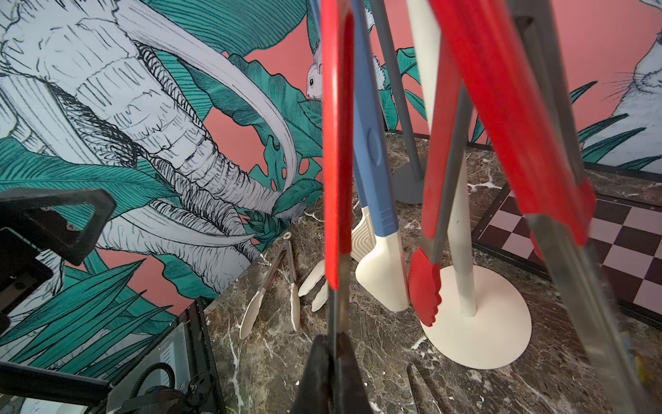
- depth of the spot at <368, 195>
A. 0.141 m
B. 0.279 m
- A. 0.141 m
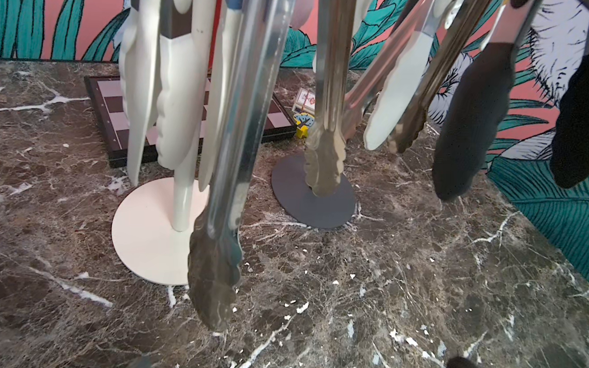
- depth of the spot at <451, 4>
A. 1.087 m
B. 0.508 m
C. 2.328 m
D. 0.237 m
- D. 0.237 m
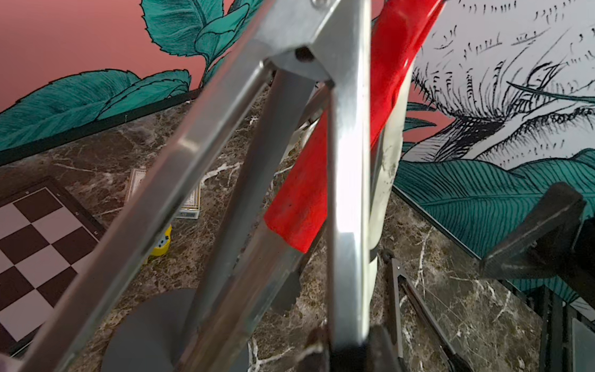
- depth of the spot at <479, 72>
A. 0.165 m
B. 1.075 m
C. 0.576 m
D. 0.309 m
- C. 0.576 m
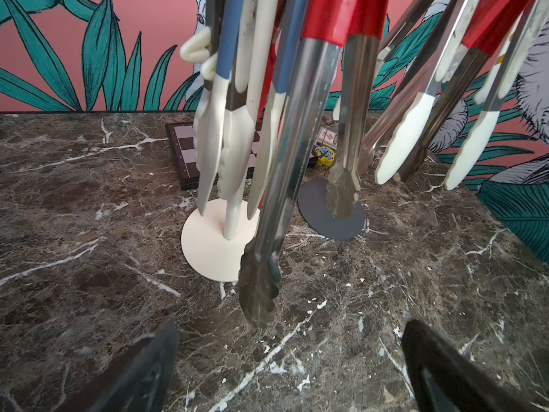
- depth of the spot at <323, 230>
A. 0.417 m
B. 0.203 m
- A. 0.417 m
